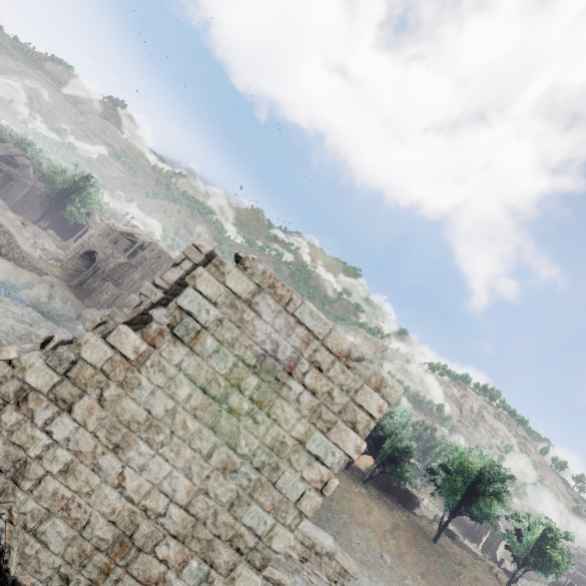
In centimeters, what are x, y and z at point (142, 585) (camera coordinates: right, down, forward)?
(-250, 489, 544)

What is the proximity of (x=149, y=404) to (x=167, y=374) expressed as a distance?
1.90 feet

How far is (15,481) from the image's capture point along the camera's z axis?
530 centimetres

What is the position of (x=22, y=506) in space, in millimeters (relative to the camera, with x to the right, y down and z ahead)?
(-4325, 3426, 5288)

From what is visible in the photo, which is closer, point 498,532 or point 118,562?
point 118,562

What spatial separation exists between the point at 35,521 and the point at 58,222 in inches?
2933

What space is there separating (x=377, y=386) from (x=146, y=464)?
4370 millimetres

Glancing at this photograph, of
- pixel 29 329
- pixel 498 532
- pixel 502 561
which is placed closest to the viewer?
pixel 29 329

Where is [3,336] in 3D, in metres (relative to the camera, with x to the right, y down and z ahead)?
(-5.25, 0.79, 6.01)

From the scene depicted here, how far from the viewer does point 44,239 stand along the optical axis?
50799 millimetres

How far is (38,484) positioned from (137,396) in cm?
197

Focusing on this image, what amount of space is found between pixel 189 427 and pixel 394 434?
4624 centimetres

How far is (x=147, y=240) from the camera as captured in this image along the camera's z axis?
59337mm

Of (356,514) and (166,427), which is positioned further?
(356,514)

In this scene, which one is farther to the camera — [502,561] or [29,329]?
[502,561]

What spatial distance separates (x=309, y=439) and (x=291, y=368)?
4.42 feet

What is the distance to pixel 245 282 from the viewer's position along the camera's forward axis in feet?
19.8

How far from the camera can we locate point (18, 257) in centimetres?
3739

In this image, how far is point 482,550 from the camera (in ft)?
175

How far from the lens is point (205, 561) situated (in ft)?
18.4

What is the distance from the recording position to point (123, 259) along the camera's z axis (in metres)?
46.8

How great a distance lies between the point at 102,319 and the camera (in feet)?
26.3

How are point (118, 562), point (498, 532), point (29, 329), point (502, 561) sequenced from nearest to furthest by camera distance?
1. point (118, 562)
2. point (29, 329)
3. point (498, 532)
4. point (502, 561)
